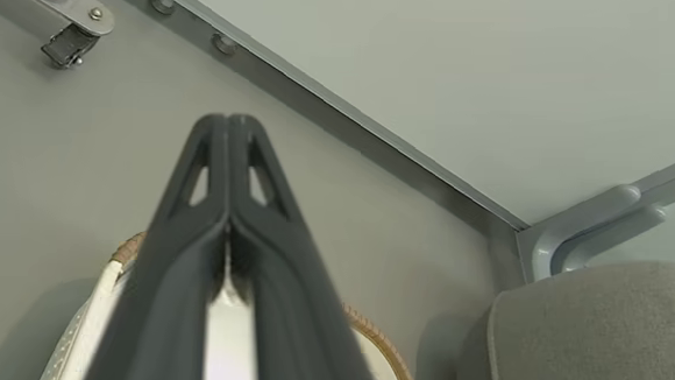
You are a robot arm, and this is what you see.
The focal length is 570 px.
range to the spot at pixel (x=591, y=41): 70.1 cm.
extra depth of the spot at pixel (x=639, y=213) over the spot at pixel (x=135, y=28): 24.5 cm.
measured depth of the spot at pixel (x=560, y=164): 86.8 cm.
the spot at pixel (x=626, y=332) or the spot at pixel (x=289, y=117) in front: The spot at pixel (x=626, y=332).
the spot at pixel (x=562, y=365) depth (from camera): 62.4 cm.
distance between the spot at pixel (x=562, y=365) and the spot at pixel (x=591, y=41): 35.3 cm.
